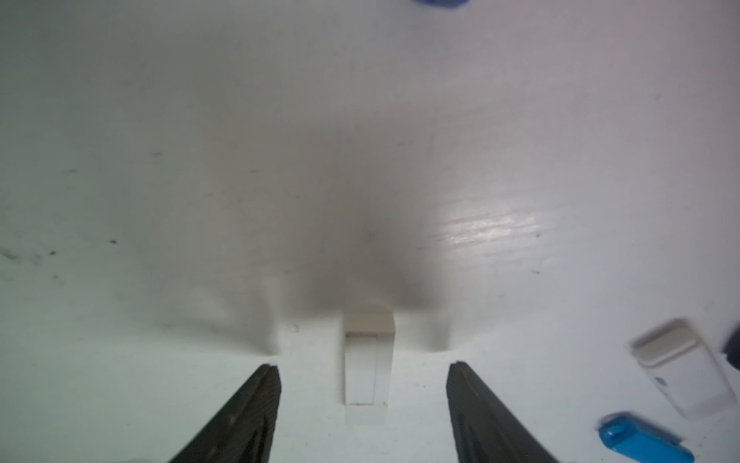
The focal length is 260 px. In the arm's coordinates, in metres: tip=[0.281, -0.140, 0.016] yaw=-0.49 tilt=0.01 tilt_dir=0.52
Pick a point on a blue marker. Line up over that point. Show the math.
Blue marker: at (628, 436)
Spot straight below the gripper: (367, 366)
Gap right in the picture: about 0.121 m
Gap up in the picture: about -0.048 m
Picture right, in the arm's axes = (cos(yaw), sin(yaw)) = (cos(-0.49), sin(-0.49)) = (0.882, -0.471)
Picture up, in the arm's axes = (-sin(yaw), cos(yaw)) = (0.471, 0.882)
Move = gap right * picture right + gap up * picture up = 0.121 * (0.882, -0.471) + (-0.048) * (0.471, 0.882) = (0.084, -0.099) m
New position = tip + move = (0.281, -0.140) + (0.084, -0.099) = (0.365, -0.239) m
Distance to move = sqrt(0.084^2 + (-0.099)^2) = 0.130 m
Already lined up (within 0.02 m)? 0.130 >= 0.02, so no
